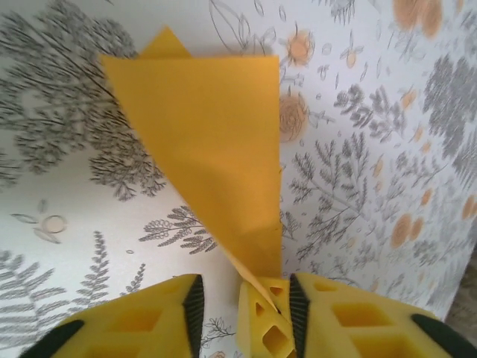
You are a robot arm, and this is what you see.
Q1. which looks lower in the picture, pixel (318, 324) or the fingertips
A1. Pixel (318, 324)

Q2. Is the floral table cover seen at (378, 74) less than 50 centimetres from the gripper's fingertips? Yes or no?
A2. Yes

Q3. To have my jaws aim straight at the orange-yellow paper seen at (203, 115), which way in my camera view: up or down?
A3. Up

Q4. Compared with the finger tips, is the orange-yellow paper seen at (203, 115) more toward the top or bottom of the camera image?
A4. Top

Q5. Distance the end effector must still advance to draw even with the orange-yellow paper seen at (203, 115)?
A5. ~6.0 centimetres

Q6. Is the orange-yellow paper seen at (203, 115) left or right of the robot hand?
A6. Left

